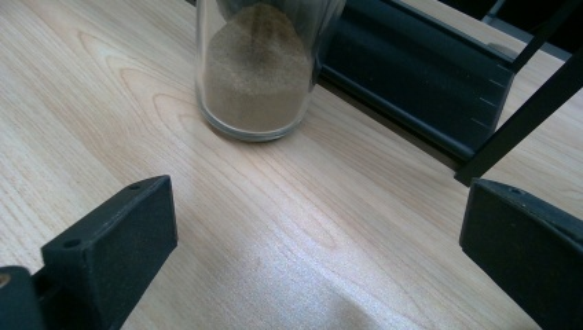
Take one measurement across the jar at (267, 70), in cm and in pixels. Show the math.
Real size ≈ 5.7 cm
Edge pixels: (197, 70), (318, 70)
Size in the image = 318 − 197 = 121 px
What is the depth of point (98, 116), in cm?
14.5
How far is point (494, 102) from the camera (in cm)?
23.4
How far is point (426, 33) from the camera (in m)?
0.299
